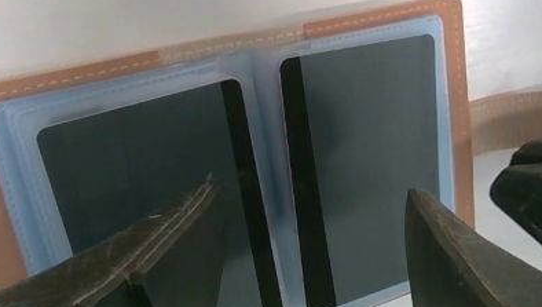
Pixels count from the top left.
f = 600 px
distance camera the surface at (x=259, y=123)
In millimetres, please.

184 mm

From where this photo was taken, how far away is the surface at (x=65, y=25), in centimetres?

15.8 cm

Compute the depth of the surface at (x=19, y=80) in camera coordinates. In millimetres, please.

157 mm

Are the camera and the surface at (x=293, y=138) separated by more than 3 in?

yes

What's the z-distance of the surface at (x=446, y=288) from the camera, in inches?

3.6 in

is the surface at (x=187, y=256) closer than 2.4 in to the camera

no

